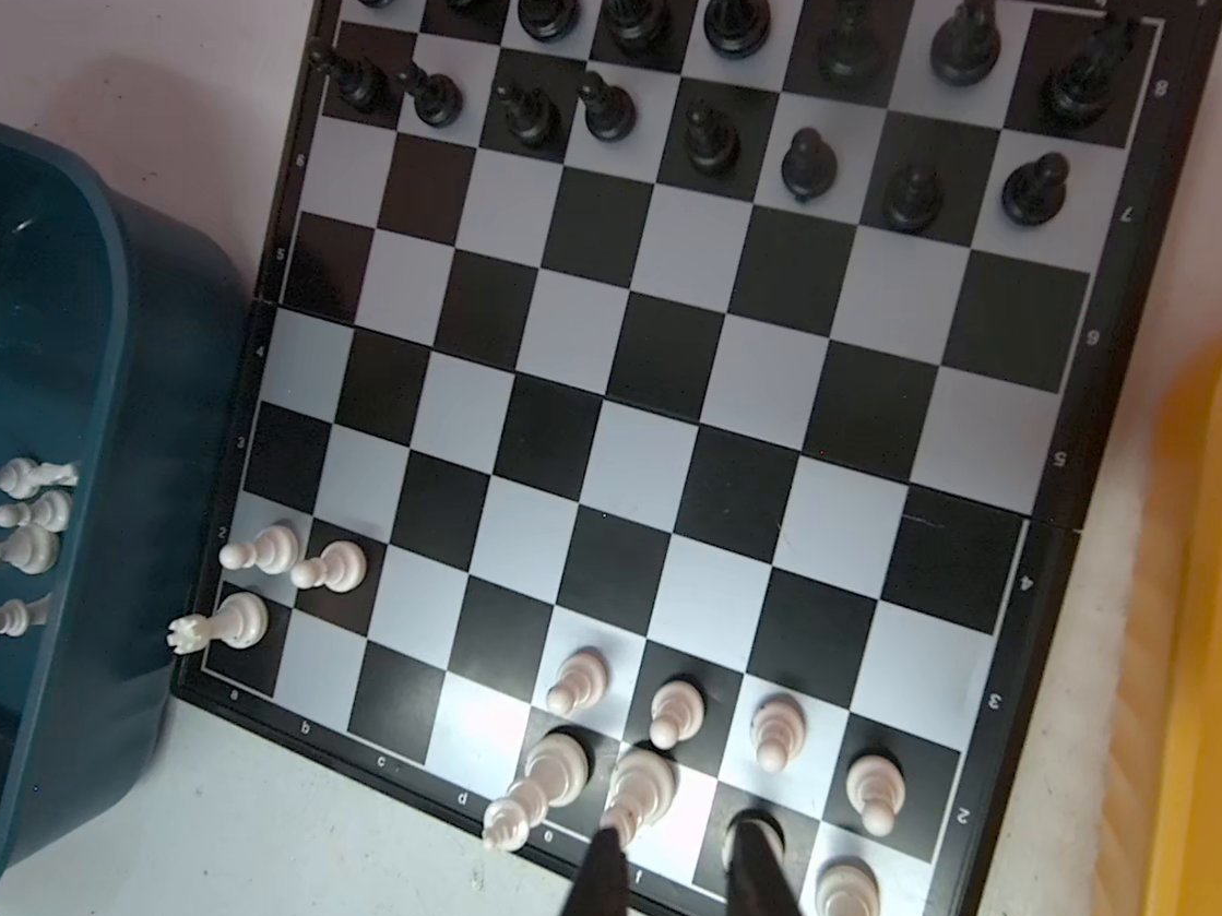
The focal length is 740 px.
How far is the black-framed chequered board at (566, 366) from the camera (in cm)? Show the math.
True size ~ 27.8 cm
Edge pixels: (257, 281), (1086, 509)
Size in pixels = sqrt((1086 - 257)**2 + (509 - 281)**2) = 860 px
Depth = focal length * true size / size in pixels = 740 * 27.8 / 860 = 23.9 cm
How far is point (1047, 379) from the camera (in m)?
0.20
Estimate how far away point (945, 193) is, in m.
0.21
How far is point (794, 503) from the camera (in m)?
0.22
